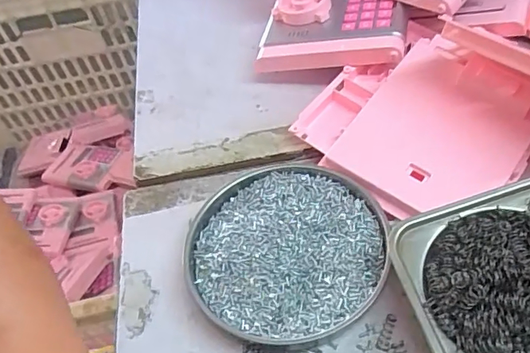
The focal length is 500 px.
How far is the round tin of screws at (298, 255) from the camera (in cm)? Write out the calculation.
Opposite edges: (184, 258), (389, 258)
Physical size ≈ 14.1 cm
Apparent size = 389 - 184 = 205 px
Depth = focal length × physical size / apparent size = 500 × 14.1 / 205 = 34.4 cm
